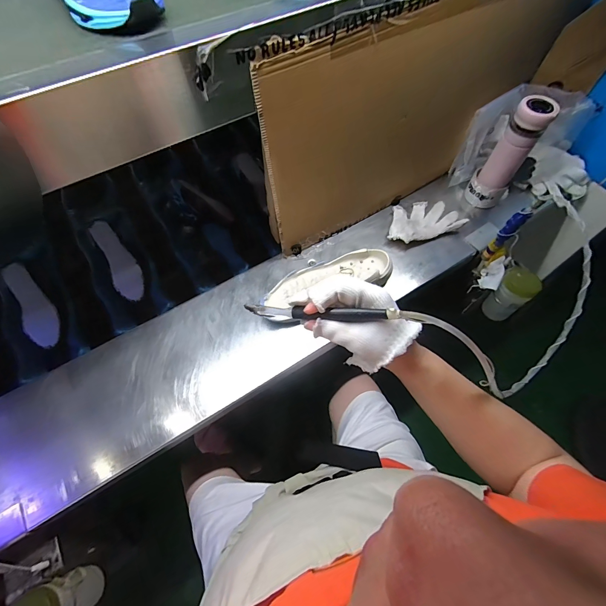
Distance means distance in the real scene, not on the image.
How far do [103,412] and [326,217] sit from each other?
0.582m

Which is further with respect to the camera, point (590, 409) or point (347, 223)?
point (590, 409)

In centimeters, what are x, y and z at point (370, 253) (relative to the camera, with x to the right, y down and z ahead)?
(14.4, -10.6, 68.8)

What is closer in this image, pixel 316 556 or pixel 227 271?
pixel 316 556

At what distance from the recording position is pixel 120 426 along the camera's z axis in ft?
1.852

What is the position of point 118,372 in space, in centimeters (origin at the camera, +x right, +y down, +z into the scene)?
(-34.8, 13.1, 60.5)

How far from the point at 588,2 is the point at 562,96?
0.565 feet

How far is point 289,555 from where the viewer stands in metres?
0.219

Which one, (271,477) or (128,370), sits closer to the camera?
(128,370)

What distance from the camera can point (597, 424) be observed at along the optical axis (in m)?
1.233

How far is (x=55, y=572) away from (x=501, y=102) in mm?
1196

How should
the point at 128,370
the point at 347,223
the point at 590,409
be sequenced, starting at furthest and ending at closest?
the point at 590,409
the point at 347,223
the point at 128,370

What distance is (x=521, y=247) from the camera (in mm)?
1140

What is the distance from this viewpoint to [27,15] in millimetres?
386

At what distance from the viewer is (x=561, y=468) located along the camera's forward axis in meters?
0.299

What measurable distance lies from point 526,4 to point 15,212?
3.674 ft

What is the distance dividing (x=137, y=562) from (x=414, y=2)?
1635 millimetres

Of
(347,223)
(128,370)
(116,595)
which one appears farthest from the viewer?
(116,595)

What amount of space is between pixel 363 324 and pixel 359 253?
0.399 metres

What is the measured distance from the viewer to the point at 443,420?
35.3 cm

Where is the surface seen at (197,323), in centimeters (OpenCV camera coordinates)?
(-21.5, 4.1, 65.2)

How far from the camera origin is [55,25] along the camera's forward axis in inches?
14.74

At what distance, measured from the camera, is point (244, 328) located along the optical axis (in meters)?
0.648
